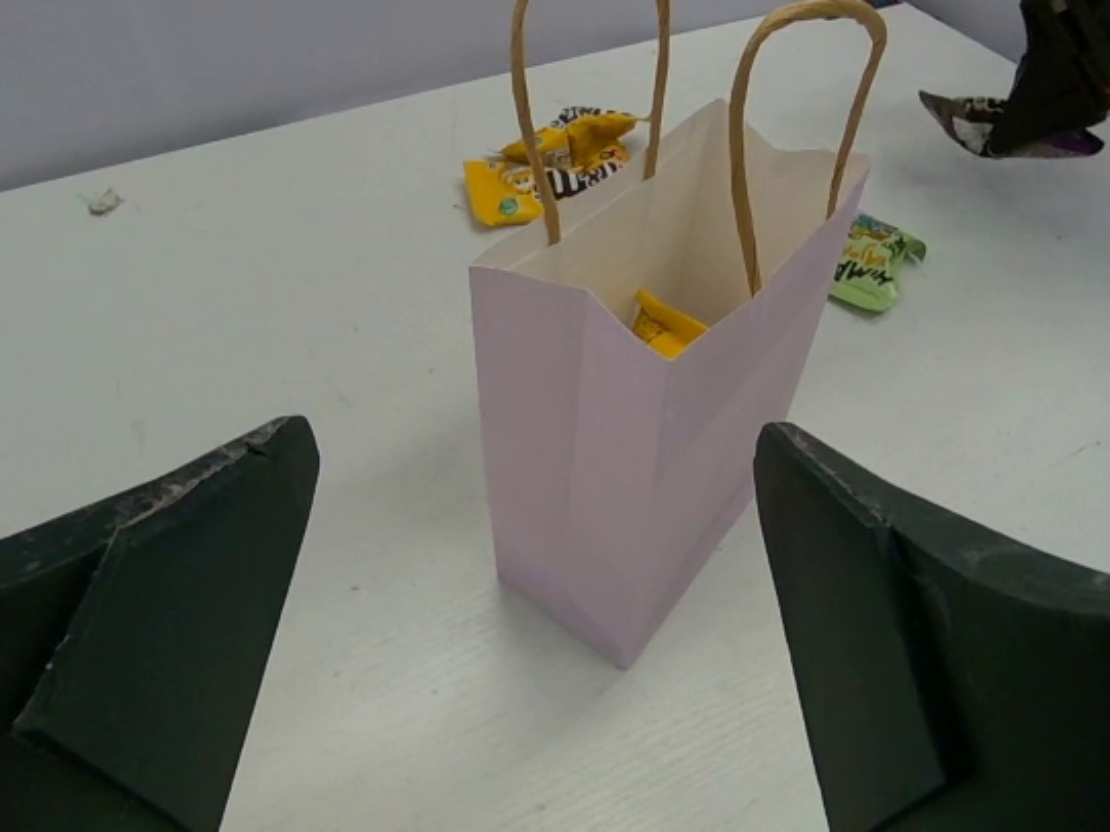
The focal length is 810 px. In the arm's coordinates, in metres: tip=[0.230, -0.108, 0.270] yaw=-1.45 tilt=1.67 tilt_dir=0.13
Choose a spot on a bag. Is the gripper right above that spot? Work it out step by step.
Bag: at (619, 447)
Where the gripper would land: (525, 828)
Offset right in the image ≈ 0.028 m
Offset up in the image ≈ 0.076 m
Image right, in the arm's axes = (cos(yaw), sin(yaw)) = (cos(-1.45), sin(-1.45)) = (0.121, -0.993)
Image up, in the arm's axes = (-sin(yaw), cos(yaw)) = (0.993, 0.121)
Move = offset right × image right + offset up × image up = 0.028 × (0.121, -0.993) + 0.076 × (0.993, 0.121) = (0.079, -0.019) m
New position = tip + move = (0.230, -0.108) + (0.079, -0.019) = (0.309, -0.127) m
Distance to move = √(0.079² + (-0.019)²) = 0.081 m
Lined up (within 0.02 m)? 0.081 ≥ 0.02, so no
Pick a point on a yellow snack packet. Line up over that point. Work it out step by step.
Yellow snack packet: at (664, 328)
Where the gripper would land: (525, 828)
Offset right in the image ≈ 0.057 m
Offset up in the image ≈ 0.178 m
Image right, in the arm's axes = (cos(yaw), sin(yaw)) = (cos(-1.45), sin(-1.45)) = (0.121, -0.993)
Image up, in the arm's axes = (-sin(yaw), cos(yaw)) = (0.993, 0.121)
Move = offset right × image right + offset up × image up = 0.057 × (0.121, -0.993) + 0.178 × (0.993, 0.121) = (0.184, -0.035) m
New position = tip + move = (0.230, -0.108) + (0.184, -0.035) = (0.414, -0.143) m
Distance to move = √(0.184² + (-0.035)²) = 0.187 m
Lined up before moving (within 0.02 m)? 0.187 ≥ 0.02, so no
